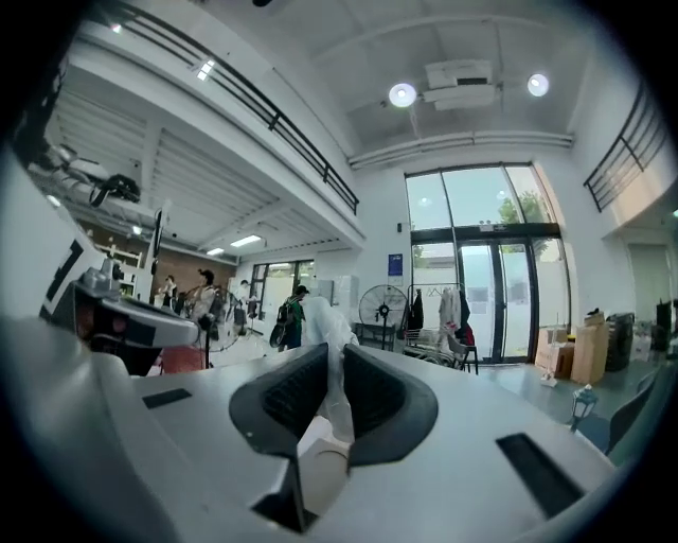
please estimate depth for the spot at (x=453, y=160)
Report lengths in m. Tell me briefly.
Somewhere near 2.92 m.
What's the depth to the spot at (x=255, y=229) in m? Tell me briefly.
Looks like 3.42 m.
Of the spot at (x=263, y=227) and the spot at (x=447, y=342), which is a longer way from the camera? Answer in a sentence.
That would be the spot at (x=263, y=227).
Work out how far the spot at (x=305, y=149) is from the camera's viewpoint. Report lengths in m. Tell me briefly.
2.17 m from the camera.
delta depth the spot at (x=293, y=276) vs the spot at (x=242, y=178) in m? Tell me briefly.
Roughly 2.99 m farther from the camera.
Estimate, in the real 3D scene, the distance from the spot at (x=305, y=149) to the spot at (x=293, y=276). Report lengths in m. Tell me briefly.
Close to 3.46 m.
